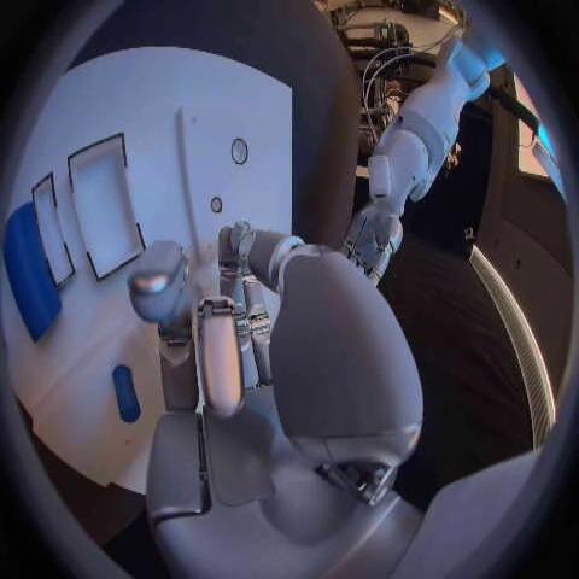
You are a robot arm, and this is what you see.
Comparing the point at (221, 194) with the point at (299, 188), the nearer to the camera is the point at (221, 194).
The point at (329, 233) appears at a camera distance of 41.2 cm.
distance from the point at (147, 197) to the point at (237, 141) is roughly 9.3 cm
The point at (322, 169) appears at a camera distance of 29.8 cm.
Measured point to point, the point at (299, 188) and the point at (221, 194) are 15.4 cm apart.
